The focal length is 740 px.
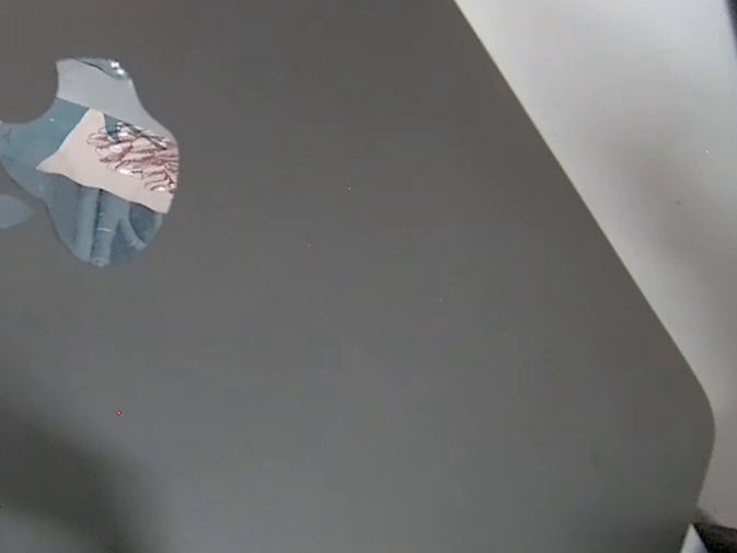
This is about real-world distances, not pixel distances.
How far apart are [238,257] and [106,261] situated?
26 mm

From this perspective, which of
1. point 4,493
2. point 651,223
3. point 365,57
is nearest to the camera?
point 4,493

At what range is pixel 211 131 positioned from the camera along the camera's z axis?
5.17 inches

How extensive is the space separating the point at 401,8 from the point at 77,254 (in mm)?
103

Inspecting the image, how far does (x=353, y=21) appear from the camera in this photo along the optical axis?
0.166 metres

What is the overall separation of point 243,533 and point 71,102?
7.2 centimetres

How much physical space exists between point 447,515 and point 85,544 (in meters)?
0.076

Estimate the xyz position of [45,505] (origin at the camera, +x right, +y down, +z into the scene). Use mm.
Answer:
(-45, 31, 98)

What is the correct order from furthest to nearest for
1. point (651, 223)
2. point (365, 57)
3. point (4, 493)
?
1. point (651, 223)
2. point (365, 57)
3. point (4, 493)

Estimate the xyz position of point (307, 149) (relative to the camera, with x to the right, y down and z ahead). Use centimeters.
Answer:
(-1.3, -2.3, 14.7)

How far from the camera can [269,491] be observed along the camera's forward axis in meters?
0.126

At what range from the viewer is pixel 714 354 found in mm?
263

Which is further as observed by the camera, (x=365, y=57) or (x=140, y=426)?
(x=365, y=57)

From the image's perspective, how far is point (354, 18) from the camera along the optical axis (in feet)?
0.544

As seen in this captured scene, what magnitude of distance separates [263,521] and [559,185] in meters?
0.118

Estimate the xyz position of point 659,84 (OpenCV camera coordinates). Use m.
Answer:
(0.087, -0.059, 0.278)

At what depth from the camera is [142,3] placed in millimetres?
126

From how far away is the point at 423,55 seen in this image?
0.592 feet

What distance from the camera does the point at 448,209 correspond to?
0.174 metres

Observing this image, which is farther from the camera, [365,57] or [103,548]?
[365,57]

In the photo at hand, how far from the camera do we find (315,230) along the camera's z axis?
0.145 meters

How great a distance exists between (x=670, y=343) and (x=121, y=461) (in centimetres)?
16.2

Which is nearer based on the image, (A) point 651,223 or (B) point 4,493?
(B) point 4,493
